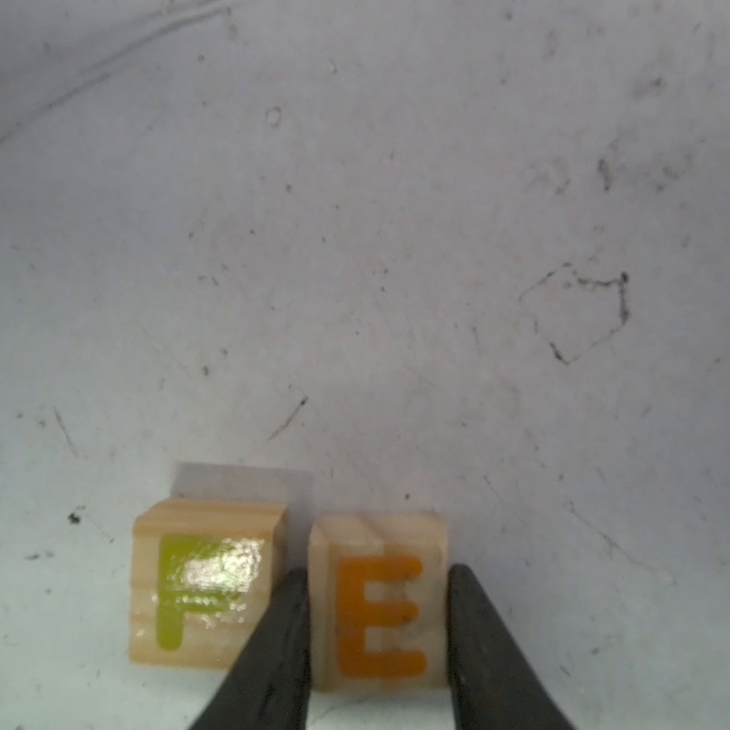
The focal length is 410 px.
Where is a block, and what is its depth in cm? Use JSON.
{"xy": [376, 556], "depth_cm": 8.4}
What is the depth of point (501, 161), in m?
0.10
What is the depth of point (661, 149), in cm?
9.7
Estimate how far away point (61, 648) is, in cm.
10.1
